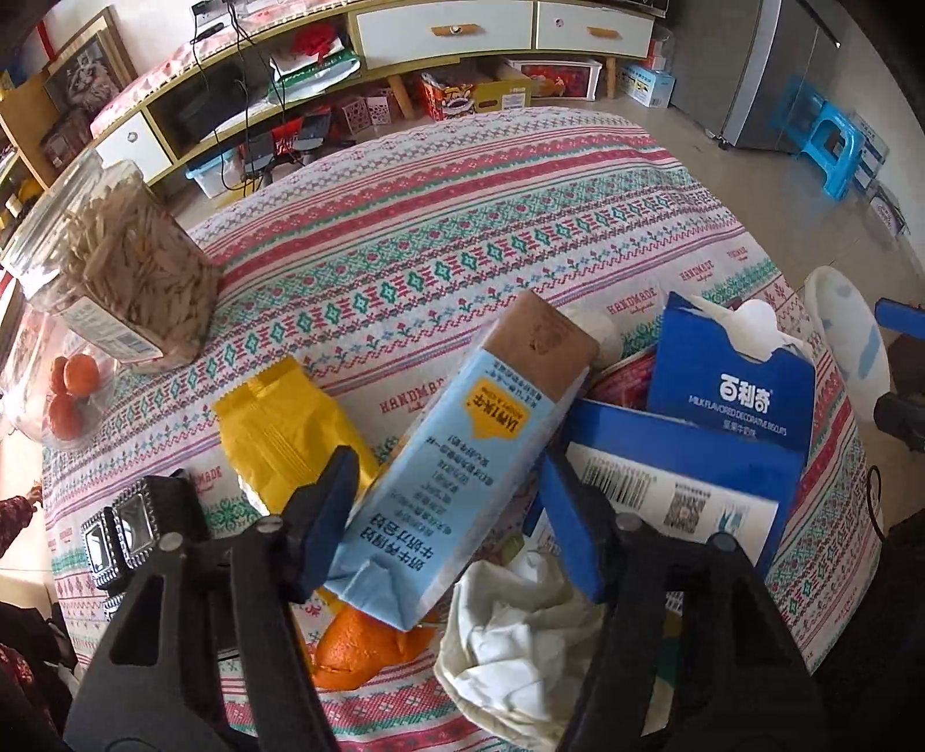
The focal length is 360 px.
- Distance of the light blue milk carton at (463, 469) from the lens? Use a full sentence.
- In camera coordinates, the light blue milk carton at (463, 469) has a depth of 10.0 centimetres.
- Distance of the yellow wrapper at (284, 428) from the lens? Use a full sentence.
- In camera coordinates, the yellow wrapper at (284, 428) has a depth of 14.6 centimetres.
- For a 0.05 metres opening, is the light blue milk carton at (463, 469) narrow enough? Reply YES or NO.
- YES
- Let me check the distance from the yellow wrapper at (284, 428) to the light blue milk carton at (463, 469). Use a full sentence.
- Measured point to point, the yellow wrapper at (284, 428) and the light blue milk carton at (463, 469) are 9.0 centimetres apart.
